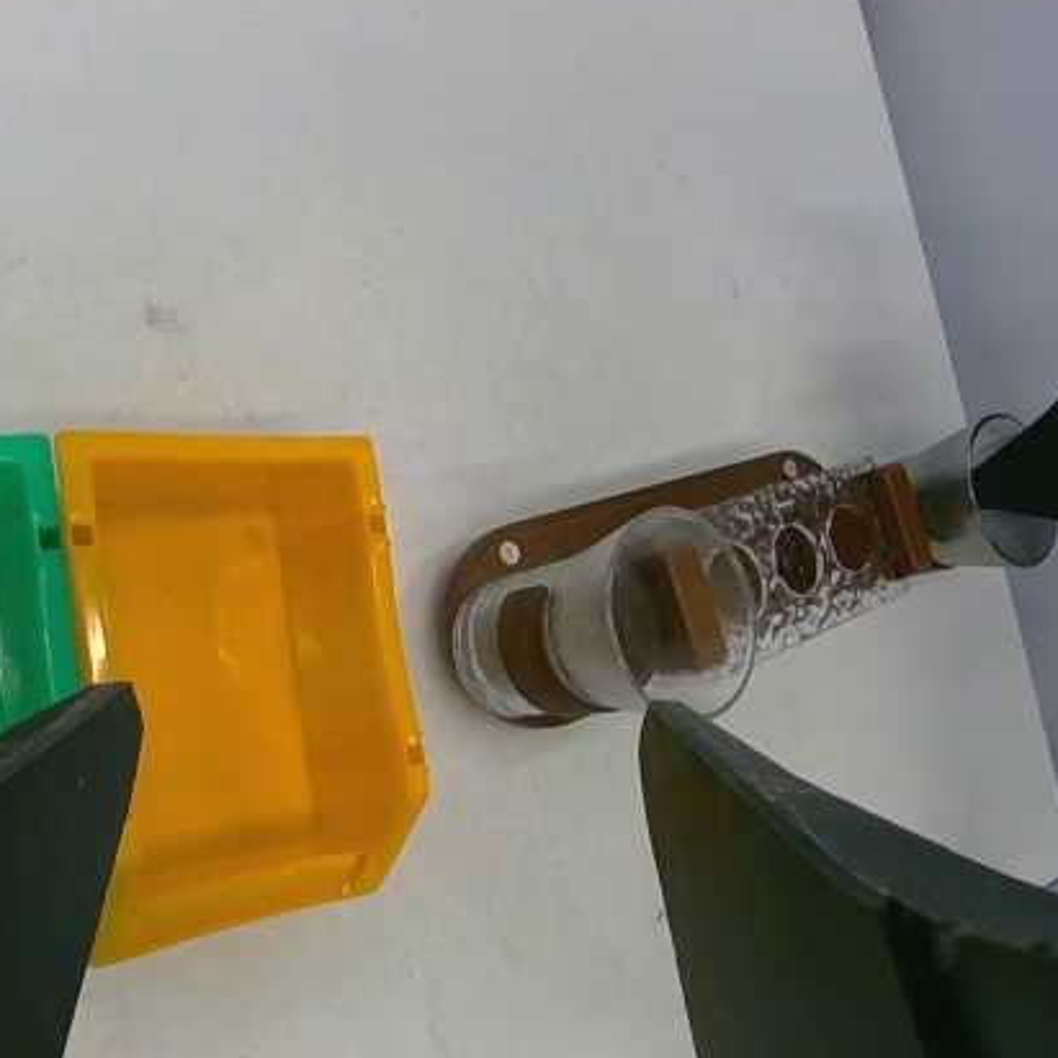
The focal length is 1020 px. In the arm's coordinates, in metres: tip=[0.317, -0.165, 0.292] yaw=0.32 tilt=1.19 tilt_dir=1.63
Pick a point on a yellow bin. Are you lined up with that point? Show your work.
Yellow bin: pixel (232, 588)
Going straight down, the gripper lands at: (19, 781)
Error right in the picture ≈ 0.077 m
Error up in the picture ≈ 0.083 m
Picture right, in the arm's axes = (cos(yaw), sin(yaw)) = (cos(0.32), sin(0.32)) = (0.949, 0.315)
Picture up, in the arm's axes = (-sin(yaw), cos(yaw)) = (-0.315, 0.949)
Move = error right · picture right + error up · picture up = 0.077 · (0.949, 0.315) + 0.083 · (-0.315, 0.949) = (0.047, 0.103) m
New position = tip + move = (0.317, -0.165) + (0.047, 0.103) = (0.364, -0.062) m
Distance to move = √(0.047² + 0.103²) = 0.113 m
Lined up (within 0.02 m)? 0.113 ≥ 0.02, so no
